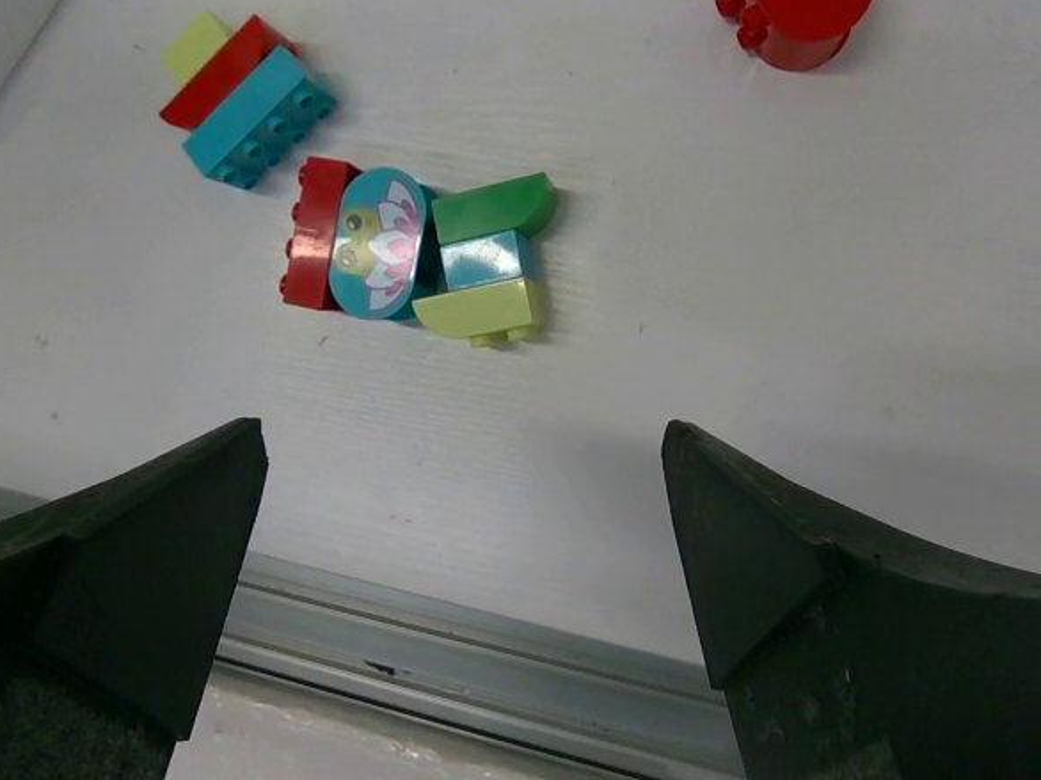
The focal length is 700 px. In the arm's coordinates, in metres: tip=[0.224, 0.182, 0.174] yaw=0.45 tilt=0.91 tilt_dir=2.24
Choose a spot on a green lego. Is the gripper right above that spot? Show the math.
Green lego: at (521, 203)
Where the gripper would land: (575, 395)
Error right in the image ≈ -0.016 m
Error up in the image ≈ 0.077 m
Image right, in the arm's axes = (cos(yaw), sin(yaw)) = (cos(0.45), sin(0.45)) = (0.900, 0.435)
Image up, in the arm's axes = (-sin(yaw), cos(yaw)) = (-0.435, 0.900)
Move = error right * image right + error up * image up = -0.016 * (0.900, 0.435) + 0.077 * (-0.435, 0.900) = (-0.048, 0.062) m
Target = tip + move = (0.224, 0.182) + (-0.048, 0.062) = (0.176, 0.244) m
Distance to move = sqrt((-0.048)^2 + 0.062^2) = 0.078 m
Lined up (within 0.02 m)? 0.078 >= 0.02, so no
